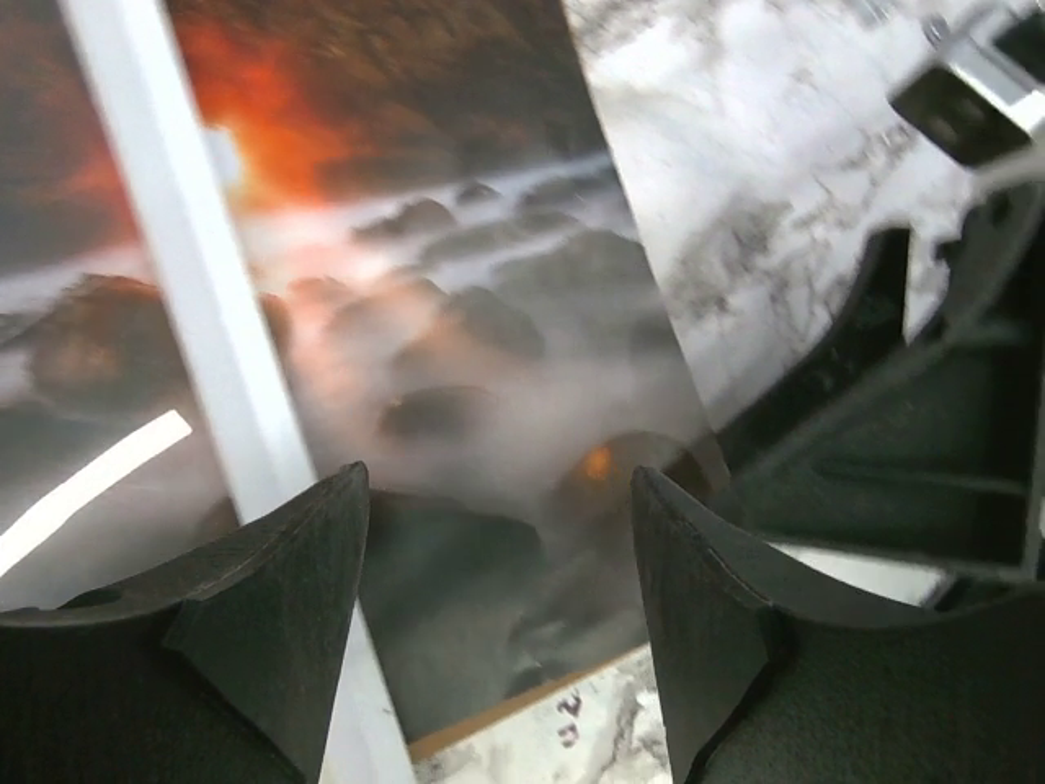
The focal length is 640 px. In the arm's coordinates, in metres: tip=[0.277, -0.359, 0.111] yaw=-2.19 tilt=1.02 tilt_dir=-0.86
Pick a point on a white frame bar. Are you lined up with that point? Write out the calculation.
White frame bar: at (124, 41)
Going straight down, the gripper lands at: (420, 476)
Error right in the picture ≈ -0.101 m
Error up in the picture ≈ 0.139 m
Picture right, in the arm's axes = (cos(yaw), sin(yaw)) = (cos(-2.19), sin(-2.19)) = (-0.580, -0.814)
Picture up, in the arm's axes = (-sin(yaw), cos(yaw)) = (0.814, -0.580)
Move = error right × picture right + error up × picture up = -0.101 × (-0.580, -0.814) + 0.139 × (0.814, -0.580) = (0.172, 0.002) m
New position = tip + move = (0.277, -0.359) + (0.172, 0.002) = (0.449, -0.357) m
Length of the move = √(0.172² + 0.002²) = 0.172 m
Lined up (within 0.02 m)? 0.172 ≥ 0.02, so no
